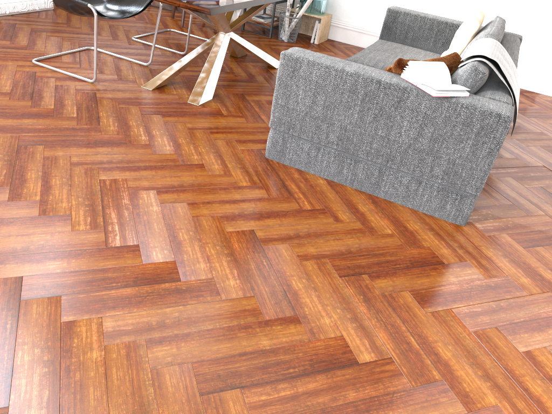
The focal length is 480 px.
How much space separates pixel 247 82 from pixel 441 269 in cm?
254

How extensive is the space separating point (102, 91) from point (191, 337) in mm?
2400

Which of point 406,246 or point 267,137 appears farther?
point 267,137

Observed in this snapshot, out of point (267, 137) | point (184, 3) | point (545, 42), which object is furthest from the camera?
point (545, 42)

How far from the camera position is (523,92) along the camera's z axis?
204 inches

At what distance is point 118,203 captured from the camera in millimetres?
2311

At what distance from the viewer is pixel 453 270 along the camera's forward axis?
226 cm

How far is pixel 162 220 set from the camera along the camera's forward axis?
2248 millimetres

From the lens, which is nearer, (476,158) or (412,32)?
(476,158)

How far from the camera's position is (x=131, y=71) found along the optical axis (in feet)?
12.8

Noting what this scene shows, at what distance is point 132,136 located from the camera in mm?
2930

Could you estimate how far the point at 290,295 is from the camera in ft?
6.38

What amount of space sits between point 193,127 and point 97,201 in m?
1.06

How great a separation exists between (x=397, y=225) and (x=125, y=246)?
137 cm

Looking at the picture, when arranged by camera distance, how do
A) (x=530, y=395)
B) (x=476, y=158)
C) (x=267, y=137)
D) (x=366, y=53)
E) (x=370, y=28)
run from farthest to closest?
(x=370, y=28) > (x=366, y=53) > (x=267, y=137) > (x=476, y=158) > (x=530, y=395)

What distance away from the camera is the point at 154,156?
2.76 m

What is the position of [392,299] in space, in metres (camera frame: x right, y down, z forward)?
(0.49, 0.35, 2.01)

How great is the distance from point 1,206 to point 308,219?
56.3 inches

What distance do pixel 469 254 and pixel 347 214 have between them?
2.08 feet

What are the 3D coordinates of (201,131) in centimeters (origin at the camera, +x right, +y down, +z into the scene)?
(-49, -57, 314)

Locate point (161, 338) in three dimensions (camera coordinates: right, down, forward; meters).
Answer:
(-0.40, 0.42, 1.66)

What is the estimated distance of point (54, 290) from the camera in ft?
5.83

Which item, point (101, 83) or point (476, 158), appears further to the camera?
point (101, 83)
